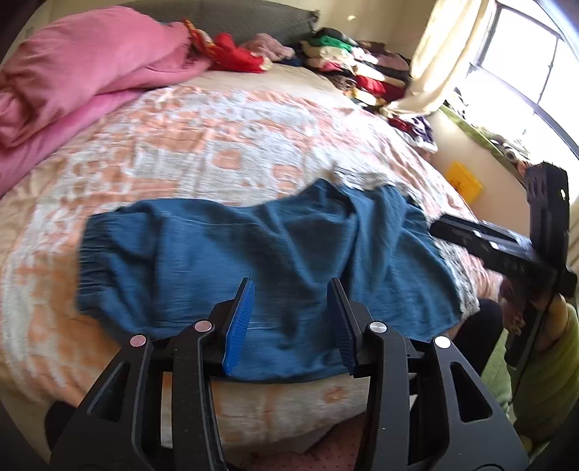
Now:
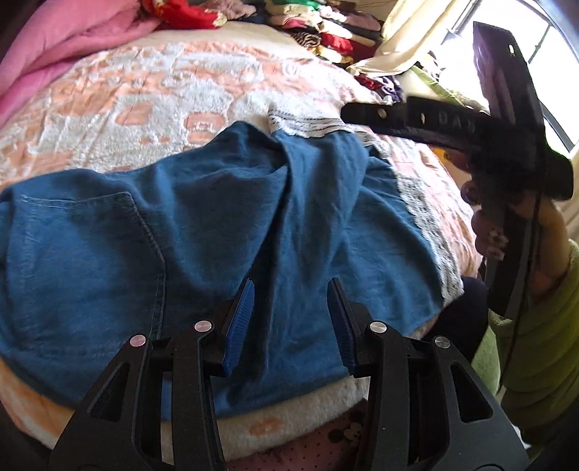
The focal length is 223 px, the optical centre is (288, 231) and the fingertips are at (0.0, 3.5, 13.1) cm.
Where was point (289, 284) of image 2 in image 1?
[360, 290]
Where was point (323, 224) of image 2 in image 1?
[378, 253]
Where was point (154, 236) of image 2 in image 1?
[280, 253]
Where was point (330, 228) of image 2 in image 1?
[383, 256]
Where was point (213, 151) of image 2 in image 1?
[303, 200]
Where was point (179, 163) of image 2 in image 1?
[281, 206]
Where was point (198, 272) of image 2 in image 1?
[311, 277]
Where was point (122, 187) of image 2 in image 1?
[250, 219]
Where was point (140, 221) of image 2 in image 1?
[267, 244]
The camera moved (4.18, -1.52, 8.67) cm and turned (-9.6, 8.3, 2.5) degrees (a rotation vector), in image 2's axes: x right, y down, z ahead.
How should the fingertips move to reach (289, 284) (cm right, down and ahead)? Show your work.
In image 1: (360, 290)
Lens distortion: too large to triangulate
Depth ~ 14.4 cm
Right of the camera = (x - centre x) * depth / focal length = (289 - 288) * 14.4 / 223 = 0.1 cm
Down from the camera = (y - centre y) * depth / focal length = (284 - 231) * 14.4 / 223 = 3.4 cm
From the fingertips = (right, down, depth) - fingertips = (0.1, 3.4, 14.4) - (0.0, 3.5, 13.1) = (0.1, -0.1, 1.3) cm
Between the fingers? maybe
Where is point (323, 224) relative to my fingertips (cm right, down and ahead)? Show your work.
In image 1: (378, 253)
Lens distortion: too large to triangulate
Depth ~ 17.0 cm
Right of the camera = (x - centre x) * depth / focal length = (323 - 288) * 17.0 / 223 = 2.7 cm
Down from the camera = (y - centre y) * depth / focal length = (224 - 231) * 17.0 / 223 = -0.5 cm
From the fingertips = (right, down, depth) - fingertips = (2.7, -0.5, 17.0) - (0.0, 3.5, 13.1) = (2.7, -4.0, 3.9) cm
Between the fingers? no
